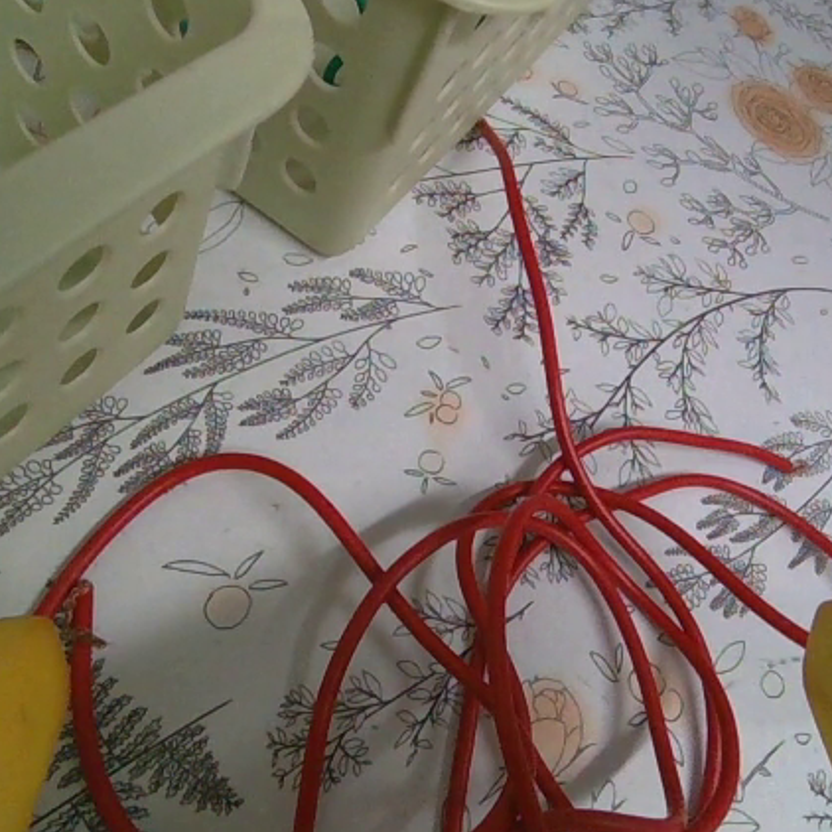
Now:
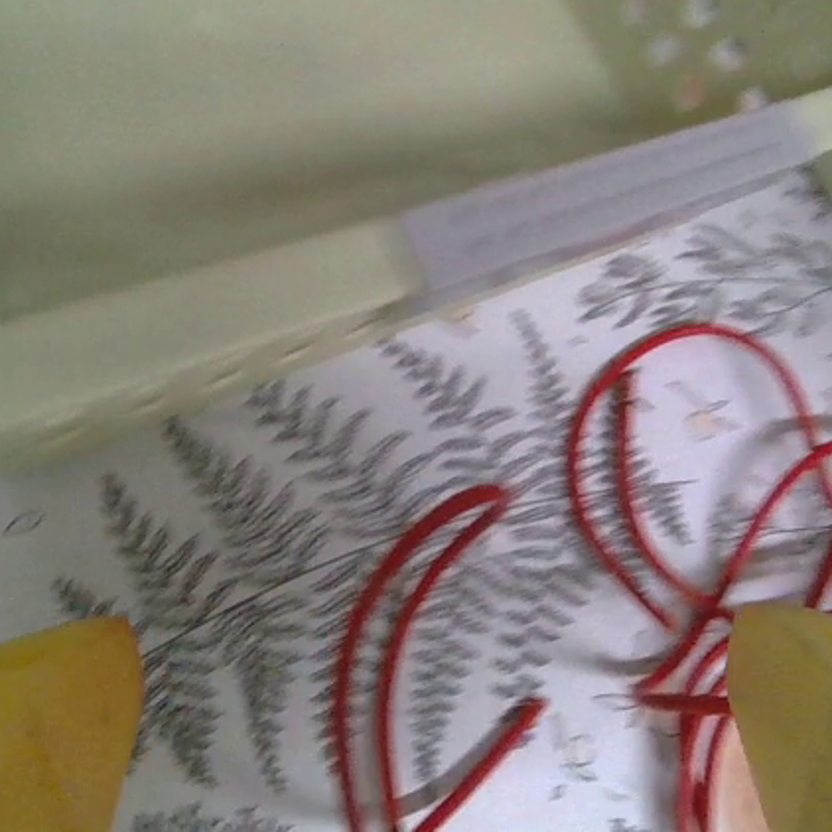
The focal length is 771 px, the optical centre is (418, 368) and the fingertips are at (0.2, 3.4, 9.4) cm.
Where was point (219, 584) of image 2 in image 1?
out of view
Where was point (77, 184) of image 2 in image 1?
out of view
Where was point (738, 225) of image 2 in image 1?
[234, 293]
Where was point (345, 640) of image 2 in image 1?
out of view
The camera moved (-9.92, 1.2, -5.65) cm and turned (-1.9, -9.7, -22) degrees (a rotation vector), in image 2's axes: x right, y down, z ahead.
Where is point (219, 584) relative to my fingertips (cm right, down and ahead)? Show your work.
Same point in image 1: out of view, so can't triangulate
Depth: about 15.2 cm
Right of the camera = (x - centre x) * depth / focal length = (219 - 418) * 15.2 / 771 = -3.9 cm
Down from the camera = (y - centre y) * depth / focal length = (584 - 368) * 15.2 / 771 = 4.3 cm
Offset = (right, down, depth) - fingertips = (-3.9, 4.3, 15.2) - (0.2, 3.4, 9.4) = (-4.1, 0.9, 5.8) cm
Between the fingers? no
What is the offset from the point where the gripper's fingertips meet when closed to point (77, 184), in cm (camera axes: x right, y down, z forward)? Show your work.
Same point in image 1: out of view, so can't triangulate
Depth: about 16.6 cm
Right of the camera = (x - centre x) * depth / focal length = (77 - 418) * 16.6 / 771 = -7.3 cm
Down from the camera = (y - centre y) * depth / focal length = (184 - 368) * 16.6 / 771 = -4.0 cm
Offset = (right, down, depth) - fingertips = (-7.3, -4.0, 16.6) - (0.2, 3.4, 9.4) = (-7.5, -7.4, 7.2) cm
Between the fingers? no
